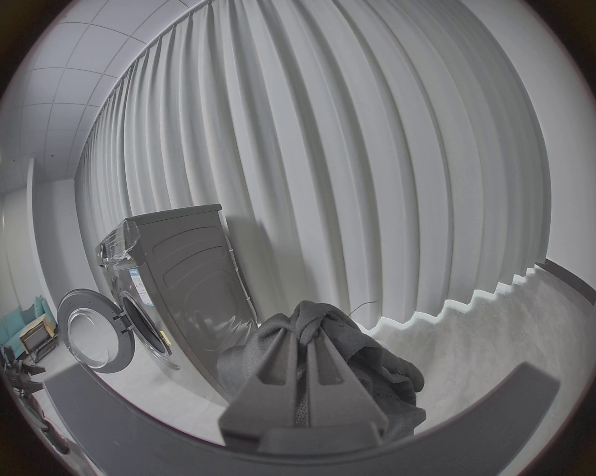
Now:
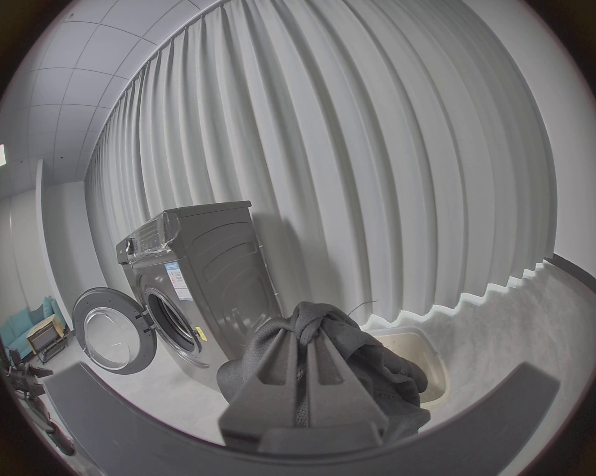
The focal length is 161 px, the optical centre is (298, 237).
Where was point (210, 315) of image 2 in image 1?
[171, 319]
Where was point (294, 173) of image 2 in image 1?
[267, 175]
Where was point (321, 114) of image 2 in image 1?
[295, 113]
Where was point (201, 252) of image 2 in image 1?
[162, 258]
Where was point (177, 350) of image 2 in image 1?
[152, 351]
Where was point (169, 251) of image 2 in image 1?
[129, 258]
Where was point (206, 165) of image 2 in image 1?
[185, 166]
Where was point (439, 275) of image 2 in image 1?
[420, 281]
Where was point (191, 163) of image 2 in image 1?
[169, 164]
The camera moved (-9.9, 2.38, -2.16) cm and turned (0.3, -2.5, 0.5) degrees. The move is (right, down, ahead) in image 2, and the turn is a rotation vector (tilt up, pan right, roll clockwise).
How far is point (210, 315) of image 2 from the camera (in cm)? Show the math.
In image 1: (171, 319)
Lens distortion: too large to triangulate
Depth by eye ≈ 38.8 cm
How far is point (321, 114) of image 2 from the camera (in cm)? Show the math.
In image 1: (295, 113)
Lens distortion: too large to triangulate
Depth by eye ≈ 62.8 cm
